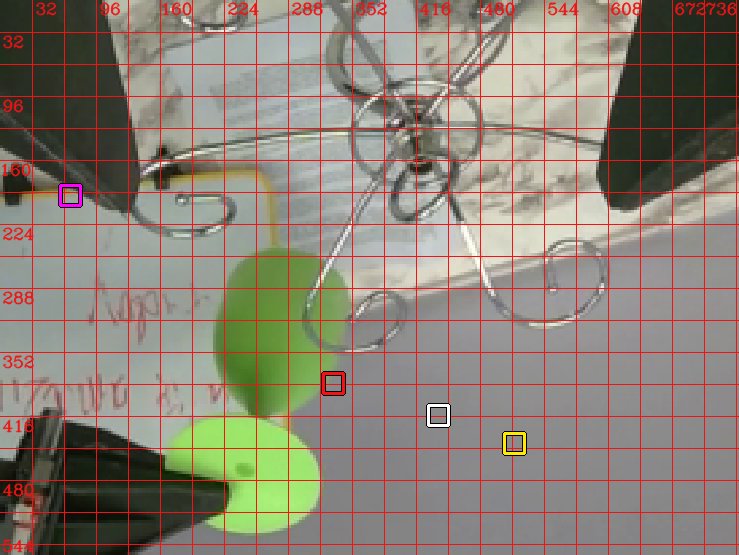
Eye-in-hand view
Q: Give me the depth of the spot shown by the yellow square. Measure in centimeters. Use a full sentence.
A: The distance between the lens and the spot shown by the yellow square is 72.1 centimetres.
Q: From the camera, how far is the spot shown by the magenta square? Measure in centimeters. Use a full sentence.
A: The range from the camera to the spot shown by the magenta square is 72.8 centimetres.
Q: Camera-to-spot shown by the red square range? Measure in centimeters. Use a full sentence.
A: The camera sees the spot shown by the red square at a depth of 85.6 centimetres.
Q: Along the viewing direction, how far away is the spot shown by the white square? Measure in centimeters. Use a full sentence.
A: The z-distance from the camera to the spot shown by the white square is 77.3 centimetres.
